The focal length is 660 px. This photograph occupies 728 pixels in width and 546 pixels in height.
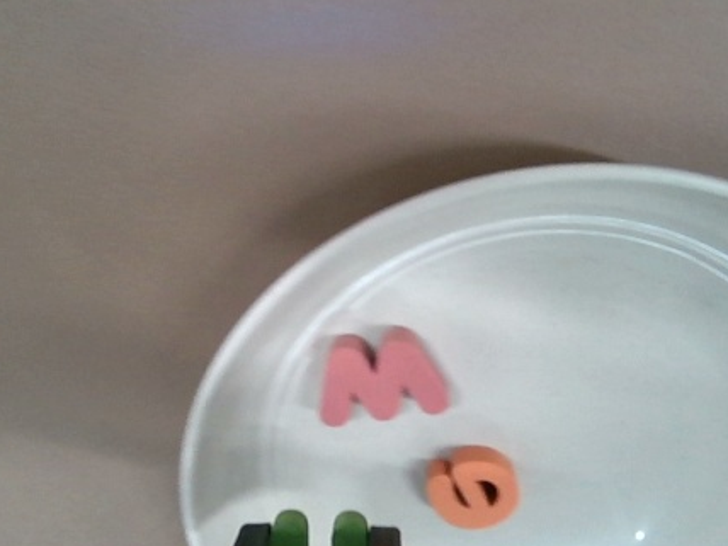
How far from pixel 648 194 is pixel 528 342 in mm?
50

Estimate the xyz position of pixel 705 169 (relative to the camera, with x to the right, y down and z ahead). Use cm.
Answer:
(8.2, -2.5, 15.9)

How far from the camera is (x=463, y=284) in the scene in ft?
0.552

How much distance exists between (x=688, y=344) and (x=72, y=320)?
16.8 centimetres

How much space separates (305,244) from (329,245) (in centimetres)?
3.0

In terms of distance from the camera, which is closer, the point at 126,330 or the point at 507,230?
the point at 507,230

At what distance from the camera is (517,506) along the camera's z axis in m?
0.186

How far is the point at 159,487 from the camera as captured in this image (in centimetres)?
20.7

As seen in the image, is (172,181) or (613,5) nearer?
(613,5)

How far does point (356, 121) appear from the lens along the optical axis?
160 millimetres

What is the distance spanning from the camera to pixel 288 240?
17.3cm

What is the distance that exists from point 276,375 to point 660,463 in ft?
0.373

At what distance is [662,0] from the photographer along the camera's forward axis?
0.481 feet

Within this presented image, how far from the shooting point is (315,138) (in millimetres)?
162

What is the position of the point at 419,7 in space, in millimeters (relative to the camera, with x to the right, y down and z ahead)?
(12, -58, 150)

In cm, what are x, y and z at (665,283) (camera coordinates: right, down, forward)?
(7.5, 0.3, 16.4)

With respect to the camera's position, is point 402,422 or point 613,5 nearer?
point 613,5

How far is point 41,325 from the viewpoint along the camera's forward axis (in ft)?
0.613

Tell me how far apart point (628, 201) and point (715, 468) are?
9.3cm

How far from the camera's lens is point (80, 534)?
21.6 cm

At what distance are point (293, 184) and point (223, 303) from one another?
39mm
